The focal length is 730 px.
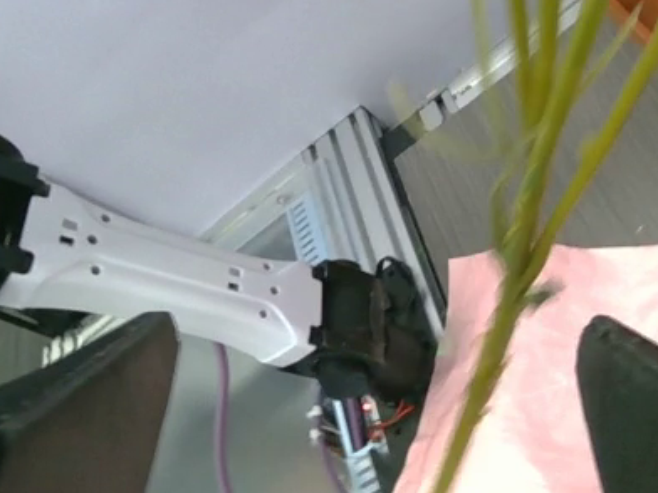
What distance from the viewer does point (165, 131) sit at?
0.77 metres

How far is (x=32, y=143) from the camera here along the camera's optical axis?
73.8 centimetres

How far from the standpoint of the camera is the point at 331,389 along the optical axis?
541mm

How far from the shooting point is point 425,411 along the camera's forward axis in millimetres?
578

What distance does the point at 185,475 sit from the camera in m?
0.76

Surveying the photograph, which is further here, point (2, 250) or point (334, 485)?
point (334, 485)

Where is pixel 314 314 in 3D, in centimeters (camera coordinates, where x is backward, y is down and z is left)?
(-50.1, 4.7, 0.8)

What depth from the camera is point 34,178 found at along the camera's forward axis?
42.2 cm

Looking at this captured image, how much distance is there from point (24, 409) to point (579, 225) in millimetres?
526

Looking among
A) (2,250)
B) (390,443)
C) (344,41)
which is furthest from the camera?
(344,41)

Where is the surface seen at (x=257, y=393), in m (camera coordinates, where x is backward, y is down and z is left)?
(-0.738, 0.147, 0.069)

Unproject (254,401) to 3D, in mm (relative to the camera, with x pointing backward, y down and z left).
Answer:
(-735, 155, 72)

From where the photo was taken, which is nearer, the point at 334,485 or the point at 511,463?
the point at 511,463

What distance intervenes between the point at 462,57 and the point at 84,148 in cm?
40.1

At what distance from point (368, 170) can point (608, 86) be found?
0.26 meters

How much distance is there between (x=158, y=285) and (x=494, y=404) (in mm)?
254

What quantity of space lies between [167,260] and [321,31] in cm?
35.2

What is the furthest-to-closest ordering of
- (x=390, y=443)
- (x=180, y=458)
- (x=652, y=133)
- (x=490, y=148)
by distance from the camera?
1. (x=180, y=458)
2. (x=490, y=148)
3. (x=390, y=443)
4. (x=652, y=133)

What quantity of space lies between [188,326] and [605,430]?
1.224ft

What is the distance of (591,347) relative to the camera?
0.14 meters

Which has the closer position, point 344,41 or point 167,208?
point 344,41

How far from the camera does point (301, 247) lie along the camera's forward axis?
776 mm

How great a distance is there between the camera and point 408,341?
1.895 feet
